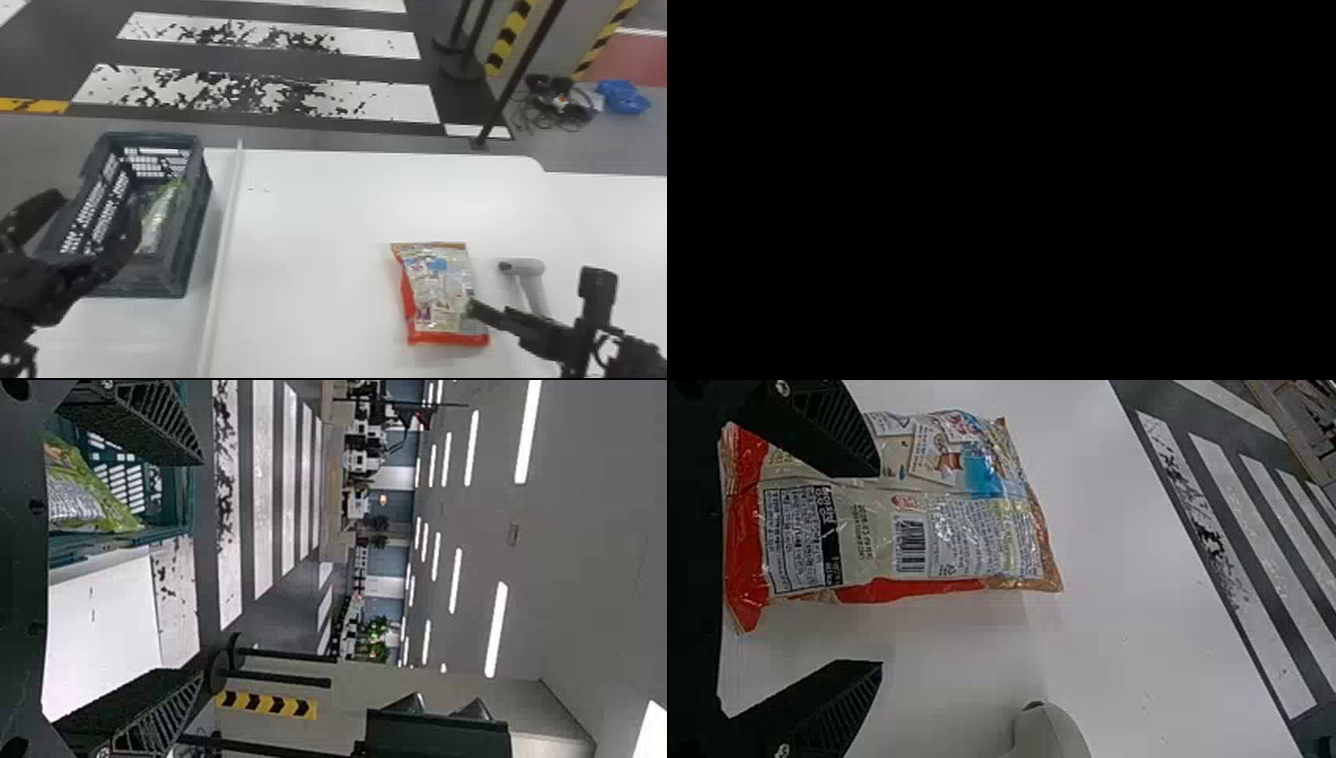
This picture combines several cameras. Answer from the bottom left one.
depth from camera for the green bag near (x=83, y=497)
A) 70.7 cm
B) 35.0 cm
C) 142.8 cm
B)
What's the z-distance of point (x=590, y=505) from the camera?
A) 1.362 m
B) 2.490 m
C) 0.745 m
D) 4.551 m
B)
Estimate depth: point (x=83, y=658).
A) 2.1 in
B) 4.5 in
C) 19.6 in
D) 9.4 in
C)
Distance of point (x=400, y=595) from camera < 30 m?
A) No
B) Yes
B)
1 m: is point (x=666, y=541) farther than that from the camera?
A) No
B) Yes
B)
